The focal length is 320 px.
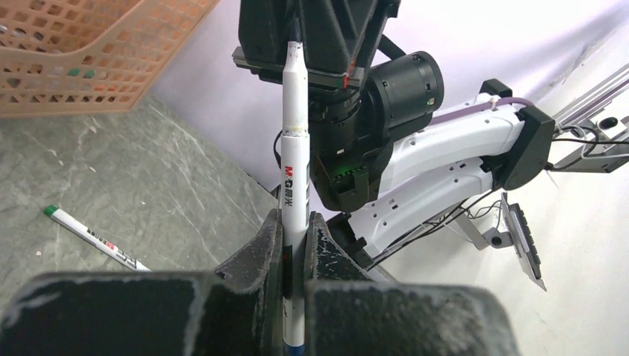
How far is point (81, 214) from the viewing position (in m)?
0.325

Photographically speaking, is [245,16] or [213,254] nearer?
[245,16]

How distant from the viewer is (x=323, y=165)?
29.5cm

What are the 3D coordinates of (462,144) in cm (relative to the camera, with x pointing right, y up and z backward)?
(16.1, 3.9, -34.5)

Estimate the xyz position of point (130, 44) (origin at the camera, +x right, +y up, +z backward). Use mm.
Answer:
(-220, 163, -382)

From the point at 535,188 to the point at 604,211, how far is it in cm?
31.4

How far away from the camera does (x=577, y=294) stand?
4.353ft

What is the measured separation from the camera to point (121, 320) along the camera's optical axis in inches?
1.24

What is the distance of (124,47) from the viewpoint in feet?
1.231

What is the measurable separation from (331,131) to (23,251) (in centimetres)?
27.5

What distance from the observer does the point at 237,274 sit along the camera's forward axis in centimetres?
7.6

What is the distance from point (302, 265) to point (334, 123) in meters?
0.159

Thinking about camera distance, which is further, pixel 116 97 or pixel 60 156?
pixel 116 97

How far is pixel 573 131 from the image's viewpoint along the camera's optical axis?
2.181 ft

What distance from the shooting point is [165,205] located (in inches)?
16.82

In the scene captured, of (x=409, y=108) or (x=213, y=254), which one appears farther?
(x=213, y=254)

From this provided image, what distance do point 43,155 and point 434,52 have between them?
2.213 ft

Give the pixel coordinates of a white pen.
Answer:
(294, 170)
